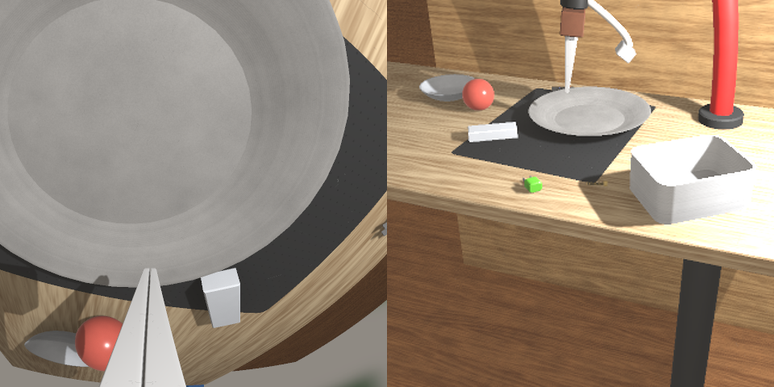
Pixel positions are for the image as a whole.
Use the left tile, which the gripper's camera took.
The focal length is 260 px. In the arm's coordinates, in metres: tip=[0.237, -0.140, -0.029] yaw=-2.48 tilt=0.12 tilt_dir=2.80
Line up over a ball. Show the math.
Ball: pixel (96, 340)
Spot straight below the gripper: (149, 194)
Error right in the picture ≈ -0.067 m
Error up in the picture ≈ -0.158 m
Picture right, in the arm's axes = (cos(yaw), sin(yaw)) = (cos(-2.48), sin(-2.48)) = (-0.789, -0.614)
Picture up, in the arm's axes = (-sin(yaw), cos(yaw)) = (0.614, -0.789)
Move = error right × picture right + error up × picture up = -0.067 × (-0.789, -0.614) + (-0.158) × (0.614, -0.789) = (-0.044, 0.166) m
Target = tip + move = (0.237, -0.140) + (-0.044, 0.166) = (0.193, 0.026) m
Distance to move = √((-0.044)² + 0.166²) = 0.172 m
Lined up already (within 0.02 m)? 0.172 ≥ 0.02, so no
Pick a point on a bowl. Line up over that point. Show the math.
Bowl: pixel (55, 348)
Spot straight below the gripper: (149, 194)
Error right in the picture ≈ -0.174 m
Error up in the picture ≈ -0.299 m
Picture right, in the arm's axes = (cos(yaw), sin(yaw)) = (cos(-2.48), sin(-2.48)) = (-0.789, -0.614)
Picture up, in the arm's axes = (-sin(yaw), cos(yaw)) = (0.614, -0.789)
Move = error right × picture right + error up × picture up = -0.174 × (-0.789, -0.614) + (-0.299) × (0.614, -0.789) = (-0.046, 0.343) m
Target = tip + move = (0.237, -0.140) + (-0.046, 0.343) = (0.191, 0.203) m
Distance to move = √((-0.046)² + 0.343²) = 0.346 m
Lined up already (within 0.02 m)? 0.346 ≥ 0.02, so no
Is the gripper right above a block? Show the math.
Block: pixel (222, 297)
Spot straight below the gripper: (149, 194)
Error right in the picture ≈ 0.060 m
Error up in the picture ≈ -0.114 m
Picture right, in the arm's axes = (cos(yaw), sin(yaw)) = (cos(-2.48), sin(-2.48)) = (-0.789, -0.614)
Picture up, in the arm's axes = (-sin(yaw), cos(yaw)) = (0.614, -0.789)
Move = error right × picture right + error up × picture up = 0.060 × (-0.789, -0.614) + (-0.114) × (0.614, -0.789) = (-0.117, 0.053) m
Target = tip + move = (0.237, -0.140) + (-0.117, 0.053) = (0.120, -0.087) m
Distance to move = √((-0.117)² + 0.053²) = 0.128 m
Lined up (within 0.02 m)? 0.128 ≥ 0.02, so no
